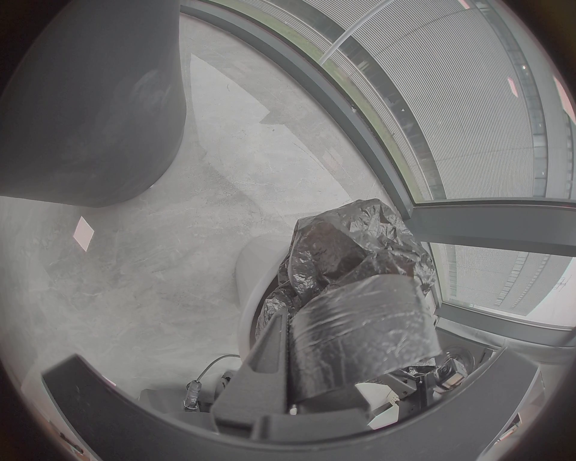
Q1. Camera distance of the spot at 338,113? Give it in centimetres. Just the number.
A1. 40.2

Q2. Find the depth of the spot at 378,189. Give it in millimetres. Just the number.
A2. 527

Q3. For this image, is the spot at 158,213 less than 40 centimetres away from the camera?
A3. yes

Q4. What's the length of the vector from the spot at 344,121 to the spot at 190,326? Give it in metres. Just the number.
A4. 0.716

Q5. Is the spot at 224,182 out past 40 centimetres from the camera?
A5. no

